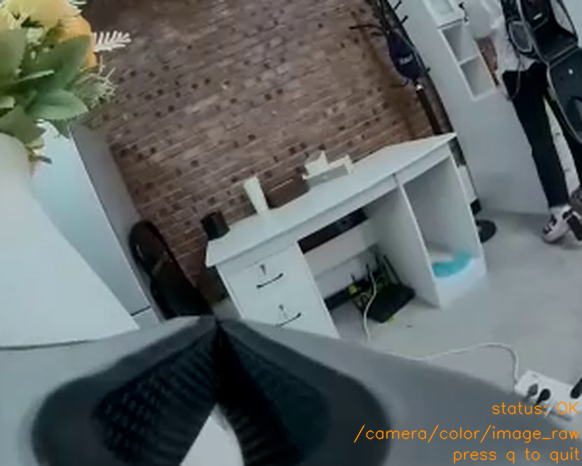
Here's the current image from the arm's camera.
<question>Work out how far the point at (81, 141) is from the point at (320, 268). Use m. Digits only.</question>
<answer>1.36</answer>
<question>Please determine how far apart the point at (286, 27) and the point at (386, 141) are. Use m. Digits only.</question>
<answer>0.97</answer>
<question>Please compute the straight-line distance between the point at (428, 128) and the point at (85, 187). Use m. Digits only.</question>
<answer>2.09</answer>
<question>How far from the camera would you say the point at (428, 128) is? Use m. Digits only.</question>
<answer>1.94</answer>
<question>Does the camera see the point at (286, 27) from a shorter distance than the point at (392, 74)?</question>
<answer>yep</answer>
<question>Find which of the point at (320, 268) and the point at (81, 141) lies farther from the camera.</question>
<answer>point at (320, 268)</answer>
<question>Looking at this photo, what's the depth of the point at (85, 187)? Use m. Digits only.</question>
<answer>0.86</answer>
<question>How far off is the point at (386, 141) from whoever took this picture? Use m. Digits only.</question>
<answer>1.85</answer>
